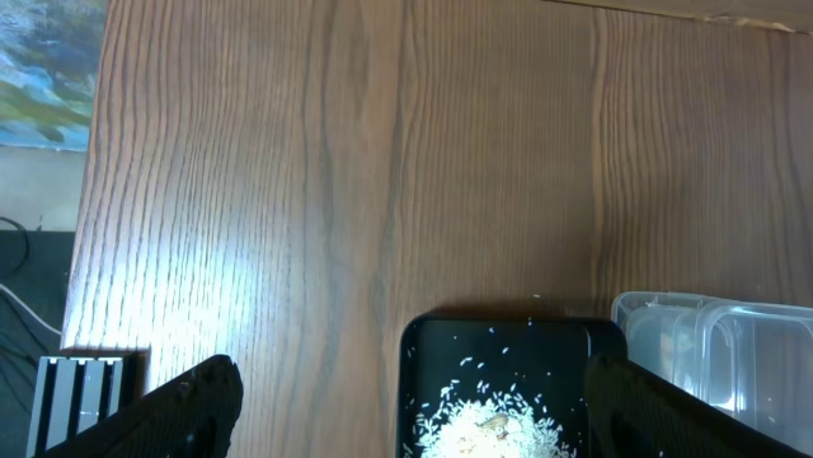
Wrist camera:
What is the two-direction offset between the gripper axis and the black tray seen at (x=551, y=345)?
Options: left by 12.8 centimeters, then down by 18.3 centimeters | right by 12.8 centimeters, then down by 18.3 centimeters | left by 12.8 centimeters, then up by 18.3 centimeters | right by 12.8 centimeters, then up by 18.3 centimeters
right by 12.8 centimeters, then down by 18.3 centimeters
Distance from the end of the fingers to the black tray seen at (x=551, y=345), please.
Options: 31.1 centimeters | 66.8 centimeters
31.1 centimeters
